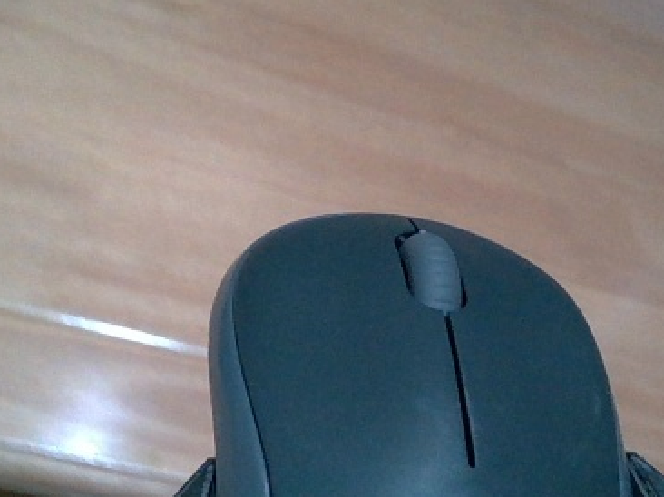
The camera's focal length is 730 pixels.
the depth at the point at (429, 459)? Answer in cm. About 8.0 cm
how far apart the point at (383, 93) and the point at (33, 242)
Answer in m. About 0.135 m
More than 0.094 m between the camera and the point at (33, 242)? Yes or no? Yes
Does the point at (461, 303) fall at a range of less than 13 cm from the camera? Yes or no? Yes
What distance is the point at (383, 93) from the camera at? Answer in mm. About 256 mm
